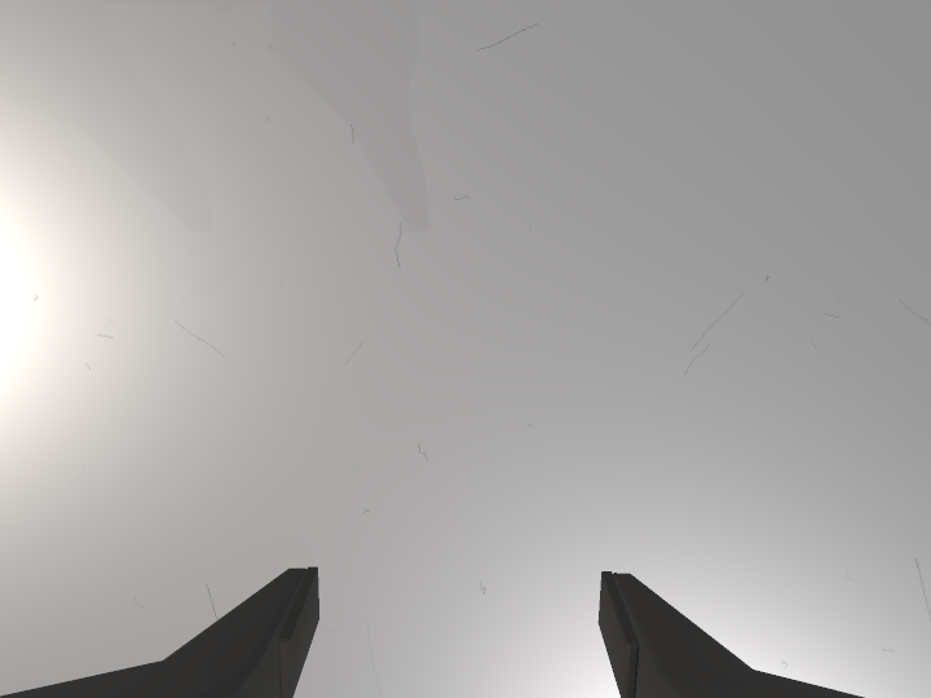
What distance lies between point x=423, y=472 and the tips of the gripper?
6.0 cm.
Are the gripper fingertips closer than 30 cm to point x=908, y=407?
Yes.
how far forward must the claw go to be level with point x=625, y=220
It's 7.1 cm.
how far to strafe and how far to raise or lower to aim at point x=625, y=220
Needs 3.9 cm to the right and 5.6 cm up to point at point x=625, y=220.
